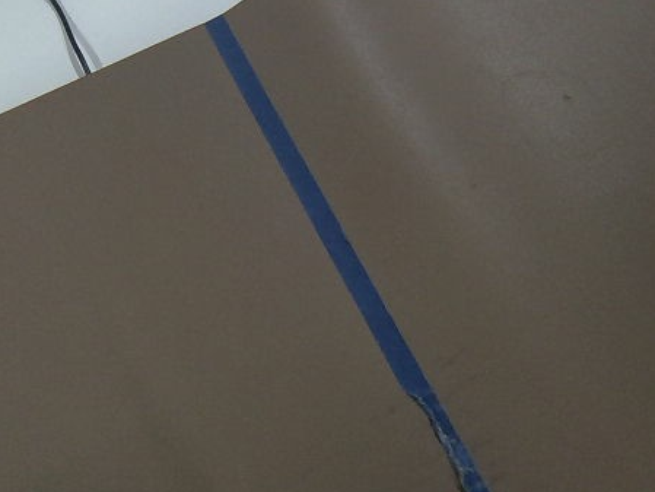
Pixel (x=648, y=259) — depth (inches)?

11.3

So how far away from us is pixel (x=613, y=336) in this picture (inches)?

10.9

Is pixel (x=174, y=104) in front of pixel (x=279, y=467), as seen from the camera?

No

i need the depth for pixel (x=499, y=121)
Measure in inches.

12.2

